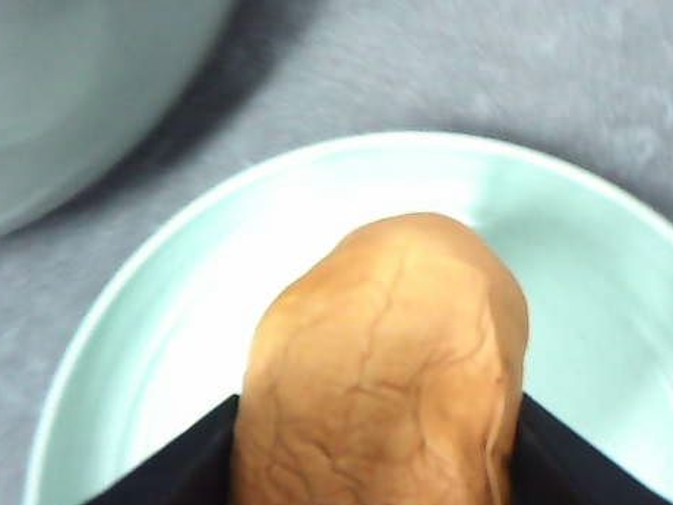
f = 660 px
> the depth at pixel <482, 95>?
a) 20.4 centimetres b) 38.6 centimetres c) 10.8 centimetres
a
> Compared with pixel <452, 251>, is pixel <392, 18> closer to the camera?
a) Yes b) No
b
> Which one's further back, pixel <309, 413> or pixel <10, 407>?
a) pixel <10, 407> b) pixel <309, 413>
a
> How far does pixel <455, 60> lie from the point of view of this shot?
a) 20.8 centimetres b) 39.6 centimetres
a
> What is the distance between the camera and pixel <272, 179>?
a) 11.8 centimetres b) 18.9 centimetres c) 30.4 centimetres
b
